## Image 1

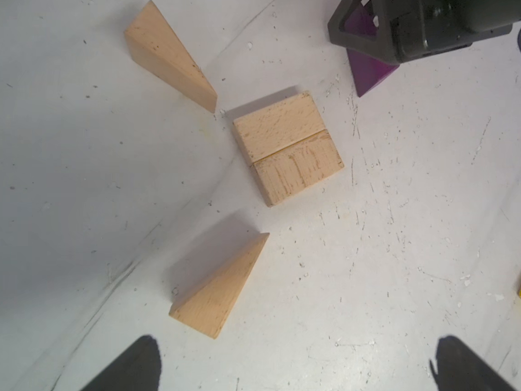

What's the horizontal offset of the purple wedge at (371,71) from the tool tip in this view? Right: 5.3 cm
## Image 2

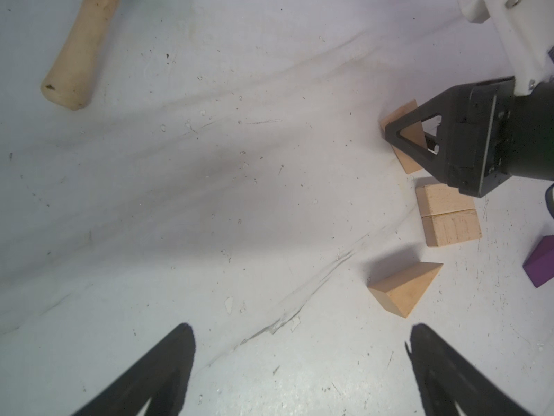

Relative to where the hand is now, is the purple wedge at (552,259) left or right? Right
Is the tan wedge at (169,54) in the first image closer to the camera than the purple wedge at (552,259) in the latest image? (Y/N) Y
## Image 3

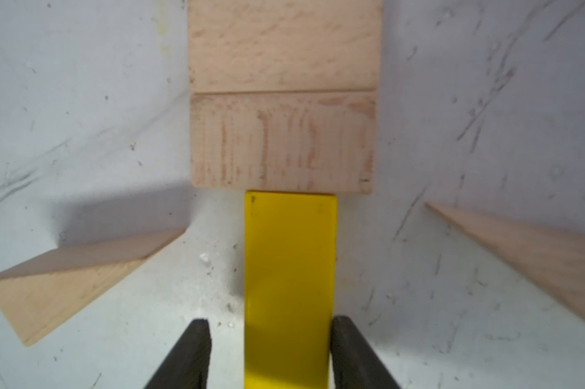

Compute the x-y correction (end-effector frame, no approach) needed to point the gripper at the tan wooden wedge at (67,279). Left: 6.6 cm / up: 1.8 cm
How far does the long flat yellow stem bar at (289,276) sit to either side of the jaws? Right: 0.7 cm
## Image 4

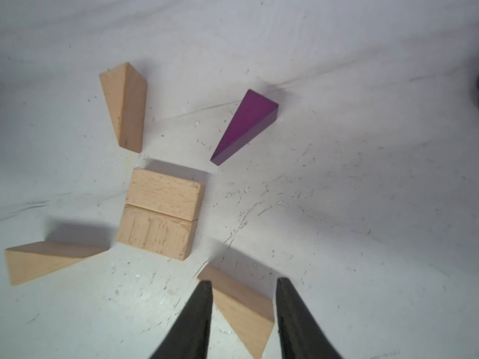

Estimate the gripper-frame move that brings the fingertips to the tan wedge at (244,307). Right: 0.1 cm / down: 5.1 cm / forward: 2.5 cm
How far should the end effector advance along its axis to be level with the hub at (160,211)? 7.6 cm
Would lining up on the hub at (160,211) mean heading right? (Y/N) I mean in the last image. N
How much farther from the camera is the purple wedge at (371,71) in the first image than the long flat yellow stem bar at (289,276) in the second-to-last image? 14.7 cm
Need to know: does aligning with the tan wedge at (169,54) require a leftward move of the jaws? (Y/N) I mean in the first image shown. Y
